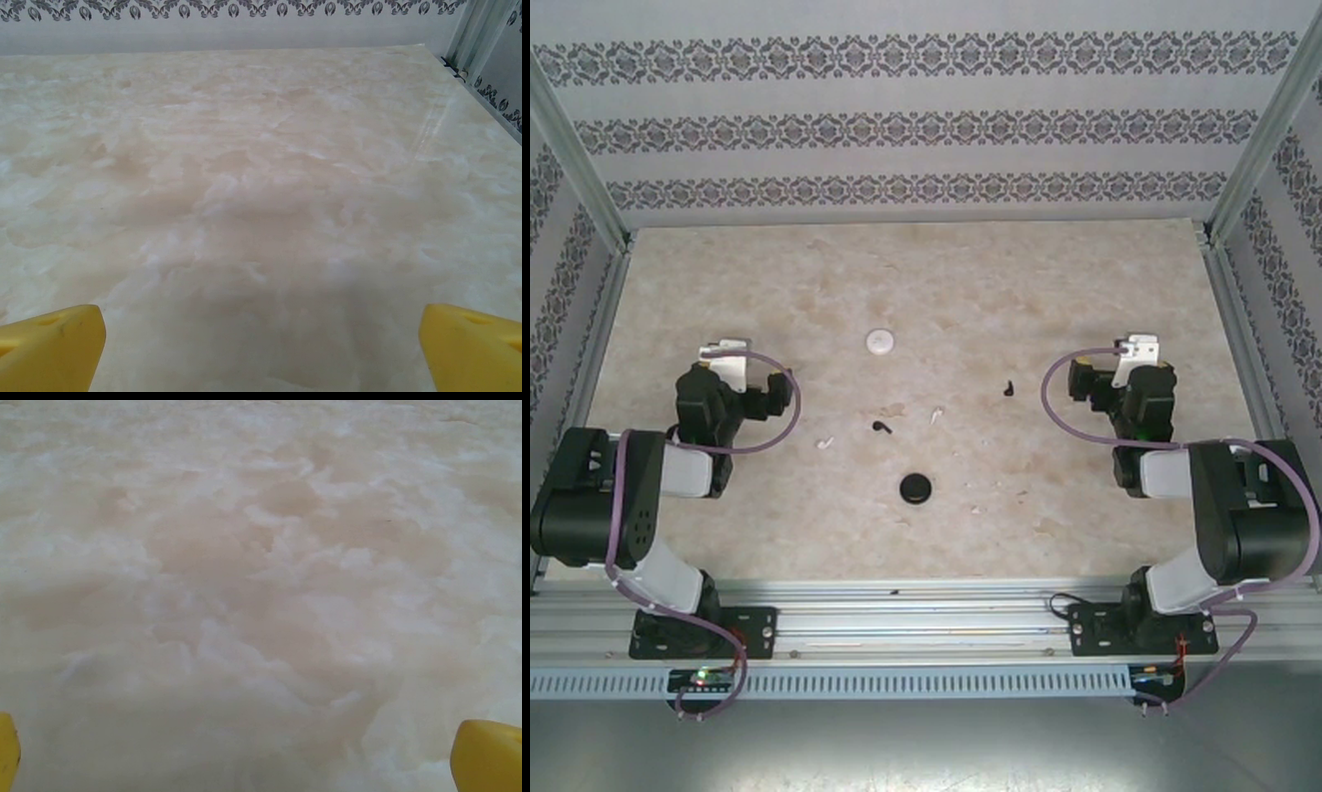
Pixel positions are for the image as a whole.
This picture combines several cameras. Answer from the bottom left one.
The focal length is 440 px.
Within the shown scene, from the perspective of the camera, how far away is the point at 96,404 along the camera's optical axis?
34.2cm

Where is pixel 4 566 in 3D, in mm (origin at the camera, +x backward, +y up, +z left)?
(-220, 16, 136)

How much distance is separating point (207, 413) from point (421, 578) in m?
0.214

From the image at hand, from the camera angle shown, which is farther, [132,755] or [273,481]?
[273,481]

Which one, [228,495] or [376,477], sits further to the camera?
[376,477]

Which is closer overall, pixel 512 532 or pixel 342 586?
pixel 342 586

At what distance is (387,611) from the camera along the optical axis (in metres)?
0.215

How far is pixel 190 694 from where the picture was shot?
18.0cm

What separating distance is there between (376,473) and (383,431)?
0.059 m

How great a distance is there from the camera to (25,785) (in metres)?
0.152

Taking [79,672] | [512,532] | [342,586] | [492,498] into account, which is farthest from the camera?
[492,498]

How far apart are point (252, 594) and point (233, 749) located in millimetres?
78

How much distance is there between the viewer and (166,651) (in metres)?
0.193

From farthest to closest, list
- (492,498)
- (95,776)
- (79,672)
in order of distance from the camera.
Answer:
(492,498), (79,672), (95,776)

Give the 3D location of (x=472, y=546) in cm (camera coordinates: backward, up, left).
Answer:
(-25.1, 2.8, -11.9)

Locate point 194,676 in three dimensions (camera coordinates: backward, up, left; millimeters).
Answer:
(-186, -34, 29)

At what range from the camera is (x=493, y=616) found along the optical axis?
217mm

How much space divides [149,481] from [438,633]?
193 millimetres

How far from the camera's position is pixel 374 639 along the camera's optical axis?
0.204 meters

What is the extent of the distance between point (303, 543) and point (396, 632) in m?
0.071

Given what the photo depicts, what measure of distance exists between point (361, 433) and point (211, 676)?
0.763 ft

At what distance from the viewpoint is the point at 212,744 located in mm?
167

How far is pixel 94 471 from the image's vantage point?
0.281 meters
